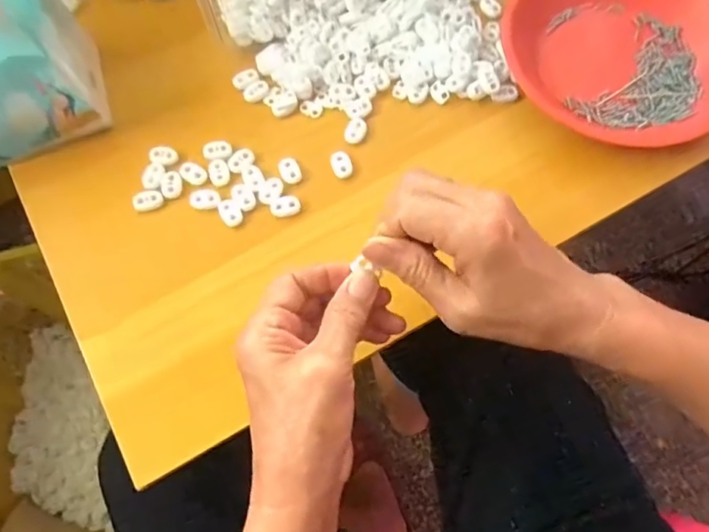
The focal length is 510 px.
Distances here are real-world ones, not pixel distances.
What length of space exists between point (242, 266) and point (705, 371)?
0.984 feet

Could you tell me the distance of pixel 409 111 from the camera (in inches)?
16.87

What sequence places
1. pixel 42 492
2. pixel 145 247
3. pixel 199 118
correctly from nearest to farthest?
pixel 145 247 < pixel 199 118 < pixel 42 492

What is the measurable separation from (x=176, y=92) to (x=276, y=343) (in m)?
0.276

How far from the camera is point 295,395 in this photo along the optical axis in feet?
0.811

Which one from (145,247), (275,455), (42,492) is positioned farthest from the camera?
(42,492)

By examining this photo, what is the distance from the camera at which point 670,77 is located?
0.431 meters

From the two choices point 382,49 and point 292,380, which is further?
point 382,49

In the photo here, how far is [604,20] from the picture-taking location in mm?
458

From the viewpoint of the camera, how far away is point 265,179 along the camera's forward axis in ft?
1.326

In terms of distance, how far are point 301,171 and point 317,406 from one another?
21.8 cm

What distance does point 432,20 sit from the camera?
0.437m

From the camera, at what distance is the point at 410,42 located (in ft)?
1.422

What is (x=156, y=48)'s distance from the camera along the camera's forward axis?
17.61 inches

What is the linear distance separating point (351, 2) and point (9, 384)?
0.829 m

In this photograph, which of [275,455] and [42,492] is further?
[42,492]

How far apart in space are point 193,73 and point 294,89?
90 millimetres

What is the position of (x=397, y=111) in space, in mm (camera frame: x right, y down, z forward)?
(36, -129, 429)

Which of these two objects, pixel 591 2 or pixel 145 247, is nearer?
pixel 145 247

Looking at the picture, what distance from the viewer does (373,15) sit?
0.444m

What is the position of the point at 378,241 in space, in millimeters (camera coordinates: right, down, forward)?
(13, -13, 277)

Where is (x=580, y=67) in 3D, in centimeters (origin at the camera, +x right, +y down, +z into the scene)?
(19.6, -17.1, 44.4)

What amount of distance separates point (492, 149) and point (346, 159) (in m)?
0.115
